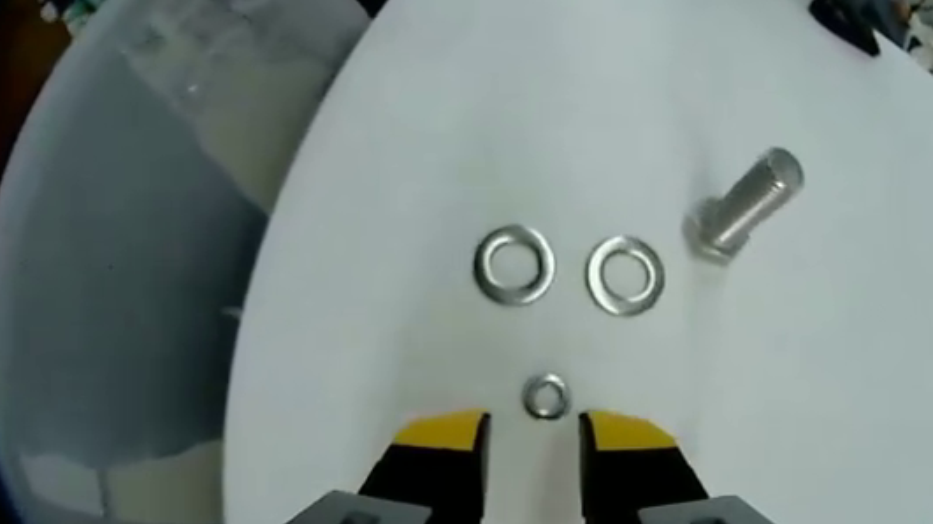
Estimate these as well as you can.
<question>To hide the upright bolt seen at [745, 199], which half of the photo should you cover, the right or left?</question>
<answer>right</answer>
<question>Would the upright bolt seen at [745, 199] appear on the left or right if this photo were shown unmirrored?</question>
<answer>right</answer>
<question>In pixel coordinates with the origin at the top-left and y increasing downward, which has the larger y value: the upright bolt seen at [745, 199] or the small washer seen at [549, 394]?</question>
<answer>the small washer</answer>
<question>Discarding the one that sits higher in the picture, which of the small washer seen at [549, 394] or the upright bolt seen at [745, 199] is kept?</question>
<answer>the small washer</answer>
